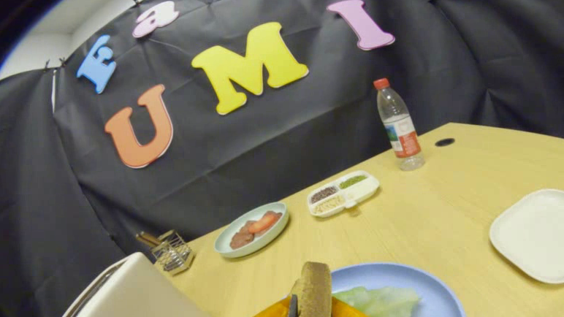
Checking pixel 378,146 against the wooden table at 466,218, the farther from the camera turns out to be pixel 378,146.
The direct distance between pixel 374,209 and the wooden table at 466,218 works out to 18 centimetres.
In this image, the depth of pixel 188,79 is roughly 82 centimetres.
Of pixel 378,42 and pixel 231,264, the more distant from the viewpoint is pixel 378,42.
